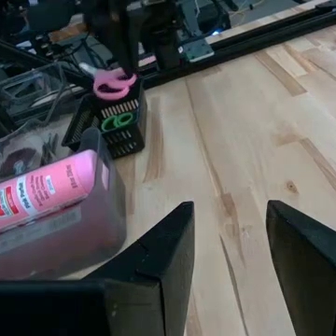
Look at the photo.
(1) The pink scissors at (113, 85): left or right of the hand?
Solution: Left, I think.
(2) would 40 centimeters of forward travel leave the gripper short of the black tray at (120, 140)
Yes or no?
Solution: No
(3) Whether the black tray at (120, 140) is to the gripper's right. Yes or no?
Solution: No
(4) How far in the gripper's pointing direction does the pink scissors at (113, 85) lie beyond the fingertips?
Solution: 326 millimeters in the pointing direction.
